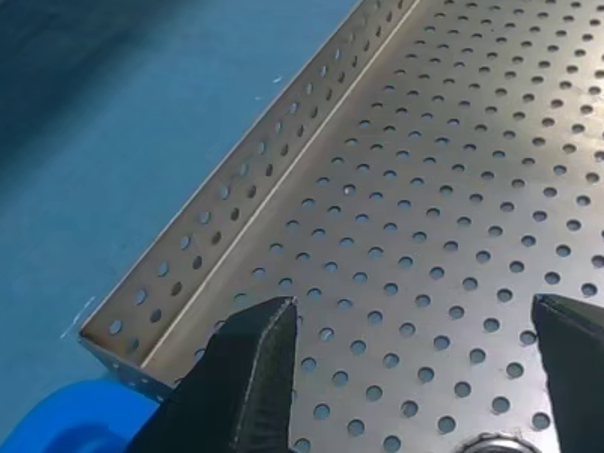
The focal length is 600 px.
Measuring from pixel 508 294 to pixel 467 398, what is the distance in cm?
5.0

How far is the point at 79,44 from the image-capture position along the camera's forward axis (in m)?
0.431

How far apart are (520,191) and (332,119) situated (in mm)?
111

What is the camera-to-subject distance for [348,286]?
0.847 feet

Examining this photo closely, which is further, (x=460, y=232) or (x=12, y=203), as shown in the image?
(x=12, y=203)

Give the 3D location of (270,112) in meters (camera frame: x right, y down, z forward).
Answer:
(-0.014, -0.053, 0.282)

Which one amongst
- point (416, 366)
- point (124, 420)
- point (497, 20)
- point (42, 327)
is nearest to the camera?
point (124, 420)

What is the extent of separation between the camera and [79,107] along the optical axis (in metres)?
0.382

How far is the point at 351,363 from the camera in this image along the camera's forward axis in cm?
23.5

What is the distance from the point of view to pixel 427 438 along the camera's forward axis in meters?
0.209

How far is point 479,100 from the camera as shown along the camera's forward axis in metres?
0.314

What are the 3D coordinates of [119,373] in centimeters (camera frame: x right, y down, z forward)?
(-6.8, 5.6, 22.5)

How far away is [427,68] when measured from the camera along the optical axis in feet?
1.109

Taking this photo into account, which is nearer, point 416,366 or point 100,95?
point 416,366

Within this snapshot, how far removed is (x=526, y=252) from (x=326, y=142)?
0.398 ft

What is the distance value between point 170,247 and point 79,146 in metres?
0.142

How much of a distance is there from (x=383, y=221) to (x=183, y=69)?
18.2 centimetres

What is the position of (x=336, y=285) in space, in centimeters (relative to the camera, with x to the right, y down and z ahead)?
(1.6, 2.6, 26.0)

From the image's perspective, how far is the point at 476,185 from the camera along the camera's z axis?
10.92 inches

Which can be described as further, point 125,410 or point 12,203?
point 12,203

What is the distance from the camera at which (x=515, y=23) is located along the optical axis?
0.349 m

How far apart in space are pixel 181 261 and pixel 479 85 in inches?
7.34

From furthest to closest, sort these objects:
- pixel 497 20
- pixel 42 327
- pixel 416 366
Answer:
pixel 497 20, pixel 42 327, pixel 416 366
